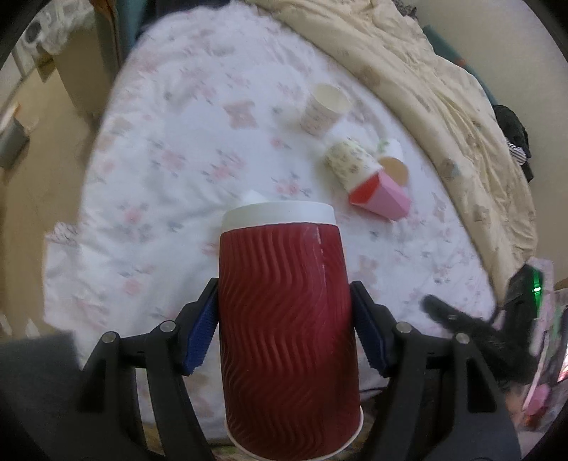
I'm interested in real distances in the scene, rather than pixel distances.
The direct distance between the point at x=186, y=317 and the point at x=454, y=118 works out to 795 millimeters.
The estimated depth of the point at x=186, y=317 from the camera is 80 millimeters.
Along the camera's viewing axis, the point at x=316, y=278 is 83 millimeters out.
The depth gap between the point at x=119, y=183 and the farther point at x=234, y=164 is 74 millimeters.
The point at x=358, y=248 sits 309 millimeters from the camera.
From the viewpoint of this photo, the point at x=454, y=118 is 471 millimeters away.
